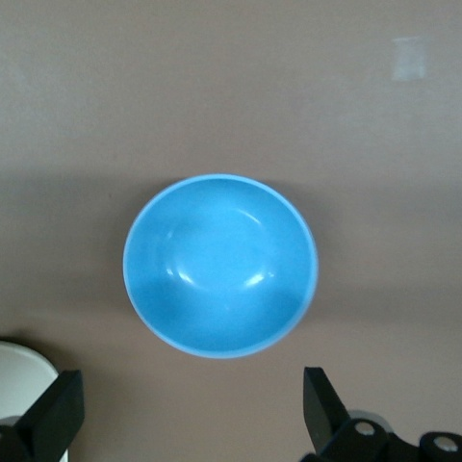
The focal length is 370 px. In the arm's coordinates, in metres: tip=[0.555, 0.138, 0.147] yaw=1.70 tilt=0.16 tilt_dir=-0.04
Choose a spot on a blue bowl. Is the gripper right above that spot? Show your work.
Blue bowl: pixel (220, 259)
Spot straight below the gripper: (210, 267)
Error right in the image ≈ 0.008 m
Error up in the image ≈ 0.007 m
Image right, in the arm's axes = (cos(yaw), sin(yaw)) = (cos(1.70), sin(1.70)) = (-0.129, 0.992)
Image up, in the arm's axes = (-sin(yaw), cos(yaw)) = (-0.992, -0.129)
Move = error right · image right + error up · image up = 0.008 · (-0.129, 0.992) + 0.007 · (-0.992, -0.129) = (-0.008, 0.007) m
Goal = tip + move = (0.555, 0.138) + (-0.008, 0.007) = (0.547, 0.145) m
Length of the move = √((-0.008)² + 0.007²) = 0.011 m
Lined up (within 0.02 m)? 0.011 < 0.02, so yes
